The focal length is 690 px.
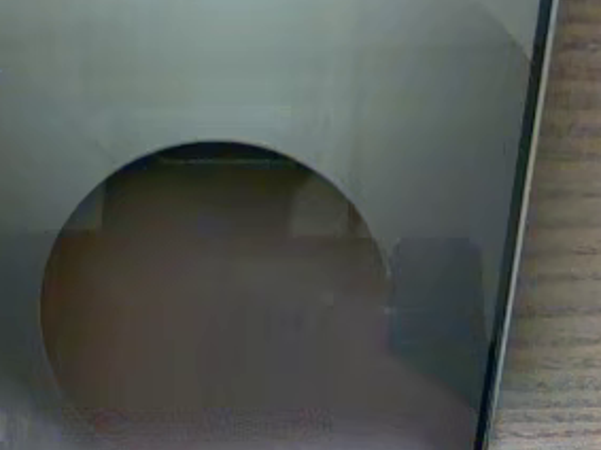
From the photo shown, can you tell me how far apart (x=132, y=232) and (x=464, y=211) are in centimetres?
4.2

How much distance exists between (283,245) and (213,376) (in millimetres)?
20

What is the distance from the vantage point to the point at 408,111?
0.09 metres

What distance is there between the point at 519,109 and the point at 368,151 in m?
0.02

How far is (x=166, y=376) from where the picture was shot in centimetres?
9.1

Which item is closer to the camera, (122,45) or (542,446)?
(122,45)

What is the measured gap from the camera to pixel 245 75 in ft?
0.28

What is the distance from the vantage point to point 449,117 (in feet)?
0.29

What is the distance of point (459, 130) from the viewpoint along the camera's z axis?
0.09 metres

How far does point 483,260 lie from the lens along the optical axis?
0.09m

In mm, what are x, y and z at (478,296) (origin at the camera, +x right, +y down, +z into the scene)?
(23, 10, 95)

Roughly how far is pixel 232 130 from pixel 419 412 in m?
0.05

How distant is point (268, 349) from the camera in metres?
0.09

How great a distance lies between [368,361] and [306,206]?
0.076 feet

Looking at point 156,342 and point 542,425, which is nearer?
point 156,342

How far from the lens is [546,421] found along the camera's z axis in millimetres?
111

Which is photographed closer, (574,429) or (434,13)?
(434,13)

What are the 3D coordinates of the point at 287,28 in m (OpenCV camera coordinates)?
(-0.002, -0.023, 0.084)

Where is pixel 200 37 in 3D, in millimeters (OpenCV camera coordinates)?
(-12, -22, 82)

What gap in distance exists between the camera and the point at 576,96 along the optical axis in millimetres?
102

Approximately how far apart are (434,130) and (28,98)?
0.163 feet
